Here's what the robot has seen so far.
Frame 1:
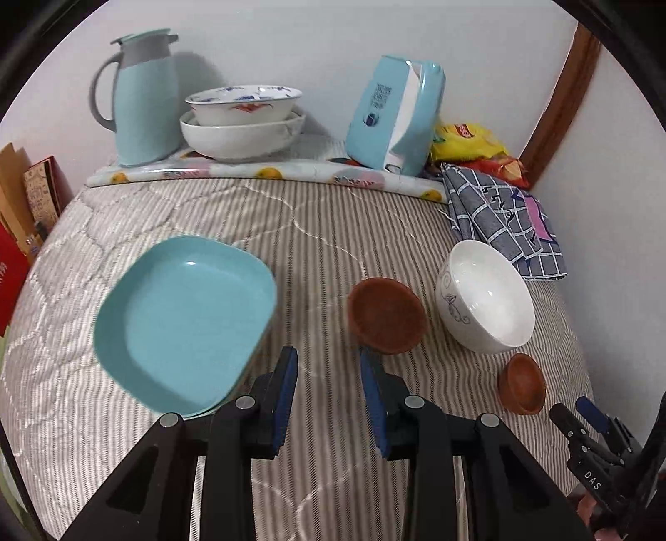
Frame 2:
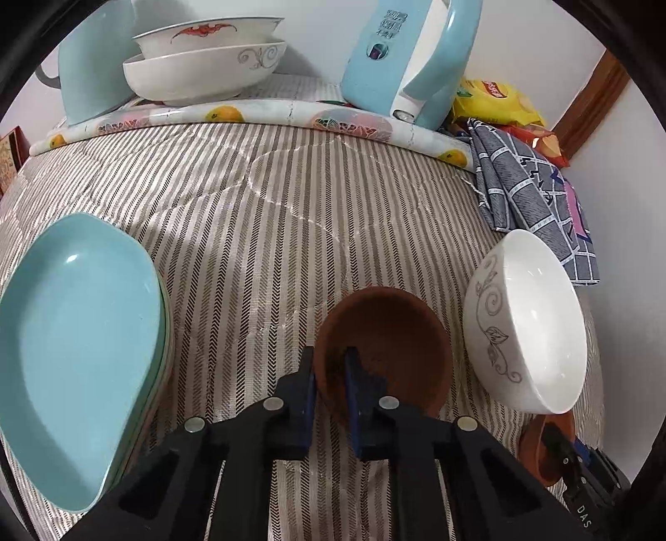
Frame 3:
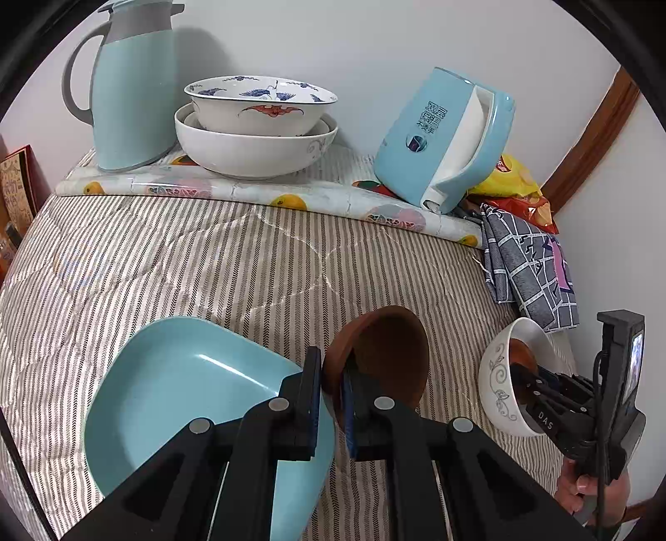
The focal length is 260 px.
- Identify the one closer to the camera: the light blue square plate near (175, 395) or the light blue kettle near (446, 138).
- the light blue square plate
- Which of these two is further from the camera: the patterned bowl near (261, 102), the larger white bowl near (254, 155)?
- the larger white bowl
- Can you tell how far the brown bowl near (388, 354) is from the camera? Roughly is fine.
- 13 cm
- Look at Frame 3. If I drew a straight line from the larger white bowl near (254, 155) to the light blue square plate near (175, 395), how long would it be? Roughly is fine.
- 21 cm
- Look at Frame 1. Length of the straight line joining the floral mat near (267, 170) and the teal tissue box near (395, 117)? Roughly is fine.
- 20 cm
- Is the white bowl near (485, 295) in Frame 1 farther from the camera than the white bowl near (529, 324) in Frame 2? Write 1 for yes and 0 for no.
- 1
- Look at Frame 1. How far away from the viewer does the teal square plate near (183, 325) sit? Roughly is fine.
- 19 cm
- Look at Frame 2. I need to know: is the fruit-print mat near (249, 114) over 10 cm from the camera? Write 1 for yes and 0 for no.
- 1
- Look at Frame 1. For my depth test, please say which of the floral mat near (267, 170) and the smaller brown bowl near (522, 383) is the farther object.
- the floral mat
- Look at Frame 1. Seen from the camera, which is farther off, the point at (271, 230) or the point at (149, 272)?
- the point at (271, 230)
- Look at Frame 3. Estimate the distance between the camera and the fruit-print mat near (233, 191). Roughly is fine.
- 23 cm
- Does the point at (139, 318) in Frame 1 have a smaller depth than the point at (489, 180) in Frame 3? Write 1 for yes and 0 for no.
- 1
